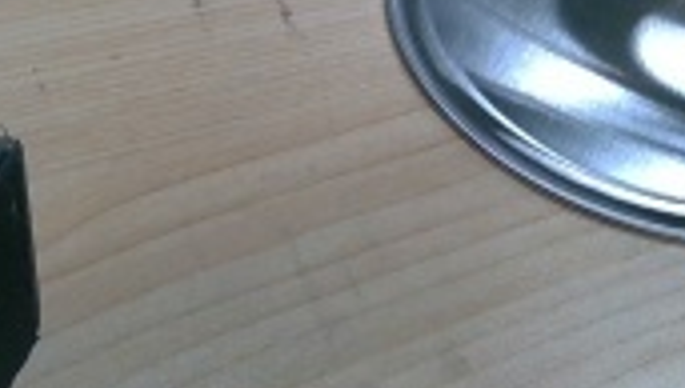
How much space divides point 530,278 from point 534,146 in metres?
0.032

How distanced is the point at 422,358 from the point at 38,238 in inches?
3.25

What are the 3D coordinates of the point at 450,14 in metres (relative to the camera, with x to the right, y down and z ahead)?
(0.027, -0.046, 0.219)

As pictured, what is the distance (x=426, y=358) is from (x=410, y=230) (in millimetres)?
29

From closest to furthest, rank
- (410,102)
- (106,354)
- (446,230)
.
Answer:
(106,354) → (446,230) → (410,102)

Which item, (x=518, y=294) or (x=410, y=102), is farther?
(x=410, y=102)

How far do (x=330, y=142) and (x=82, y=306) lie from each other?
2.58 inches

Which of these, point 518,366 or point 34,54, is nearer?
point 518,366

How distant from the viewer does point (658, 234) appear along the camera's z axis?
19.0cm

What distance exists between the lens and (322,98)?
0.681ft

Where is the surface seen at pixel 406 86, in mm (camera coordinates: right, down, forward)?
(15, -26, 211)

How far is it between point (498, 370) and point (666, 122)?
7.5 centimetres

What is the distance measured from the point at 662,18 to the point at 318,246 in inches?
4.27

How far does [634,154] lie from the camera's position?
0.197 metres

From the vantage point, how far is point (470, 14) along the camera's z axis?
22.0 cm

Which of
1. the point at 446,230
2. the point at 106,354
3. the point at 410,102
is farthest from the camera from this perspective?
the point at 410,102

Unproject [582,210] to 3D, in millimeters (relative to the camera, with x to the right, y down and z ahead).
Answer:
(52, 3, 192)

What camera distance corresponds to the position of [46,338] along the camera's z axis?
0.168 m

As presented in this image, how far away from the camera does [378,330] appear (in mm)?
174

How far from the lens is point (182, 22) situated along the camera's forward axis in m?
0.219

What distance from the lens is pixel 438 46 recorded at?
213mm

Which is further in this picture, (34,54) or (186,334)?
(34,54)

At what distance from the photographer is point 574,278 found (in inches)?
7.21
